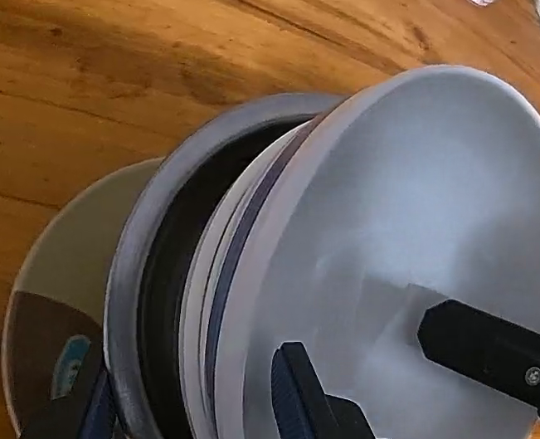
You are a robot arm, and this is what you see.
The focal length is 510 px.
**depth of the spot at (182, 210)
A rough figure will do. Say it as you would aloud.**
twelve centimetres

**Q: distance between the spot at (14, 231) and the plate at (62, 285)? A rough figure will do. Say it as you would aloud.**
five centimetres

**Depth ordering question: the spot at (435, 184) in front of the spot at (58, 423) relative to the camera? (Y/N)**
N

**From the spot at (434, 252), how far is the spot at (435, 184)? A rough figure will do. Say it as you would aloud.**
two centimetres

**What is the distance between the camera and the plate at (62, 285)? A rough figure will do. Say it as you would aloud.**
fifteen centimetres

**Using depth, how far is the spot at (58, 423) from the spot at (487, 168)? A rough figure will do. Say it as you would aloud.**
twelve centimetres

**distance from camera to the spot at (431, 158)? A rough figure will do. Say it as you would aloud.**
fourteen centimetres

